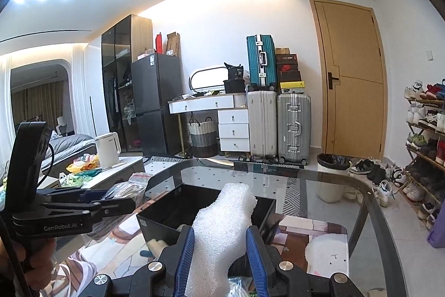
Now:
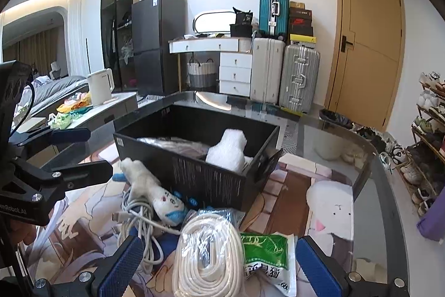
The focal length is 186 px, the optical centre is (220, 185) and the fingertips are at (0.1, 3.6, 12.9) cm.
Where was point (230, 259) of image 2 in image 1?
out of view
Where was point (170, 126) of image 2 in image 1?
[183, 204]
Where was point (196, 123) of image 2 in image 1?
[204, 200]
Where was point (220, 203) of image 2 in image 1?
[232, 273]
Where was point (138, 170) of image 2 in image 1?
[162, 247]
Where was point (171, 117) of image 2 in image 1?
[183, 196]
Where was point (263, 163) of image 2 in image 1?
[264, 234]
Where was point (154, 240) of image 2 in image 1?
out of view
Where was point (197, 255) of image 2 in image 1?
out of view
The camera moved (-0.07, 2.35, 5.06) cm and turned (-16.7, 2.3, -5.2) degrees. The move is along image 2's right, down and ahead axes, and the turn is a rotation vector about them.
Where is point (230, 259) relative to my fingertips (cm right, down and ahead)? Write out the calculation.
Match in image 1: out of view, so can't triangulate
Depth by eye ≈ 13.4 cm
Right of the camera ≈ 0.8 cm
Down from the camera ≈ 5.6 cm
Offset = (right, down, depth) − fingertips = (0.8, 5.6, 13.4) − (0.1, 3.6, 12.9) = (0.7, 2.0, 0.5) cm
Between the fingers? no
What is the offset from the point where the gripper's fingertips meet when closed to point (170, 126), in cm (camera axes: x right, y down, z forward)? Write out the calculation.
Match in image 1: (183, 204)
Lens distortion: too large to triangulate
Depth by eye ≈ 29.0 cm
Right of the camera ≈ -8.3 cm
Down from the camera ≈ -9.9 cm
Offset = (right, down, depth) − fingertips = (-8.3, -9.9, 29.0) − (0.1, 3.6, 12.9) = (-8.4, -13.5, 16.1) cm
Between the fingers? no
